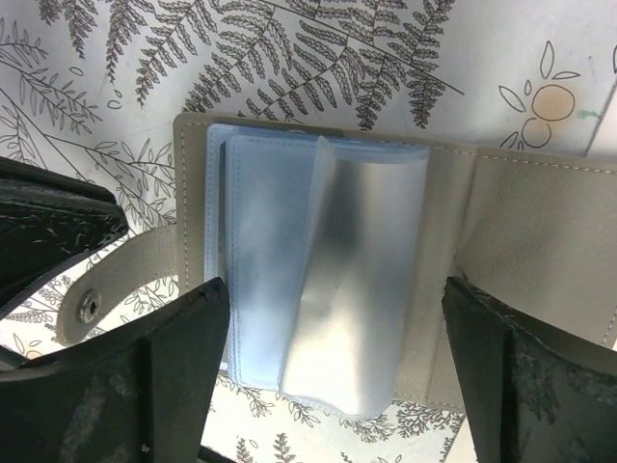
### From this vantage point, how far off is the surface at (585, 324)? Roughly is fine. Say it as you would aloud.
Fourteen centimetres.

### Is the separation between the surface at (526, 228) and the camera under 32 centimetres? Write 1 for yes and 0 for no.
1

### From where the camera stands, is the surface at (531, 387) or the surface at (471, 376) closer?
The surface at (531, 387).

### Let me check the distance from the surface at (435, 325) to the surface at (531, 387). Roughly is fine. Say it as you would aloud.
Seven centimetres.

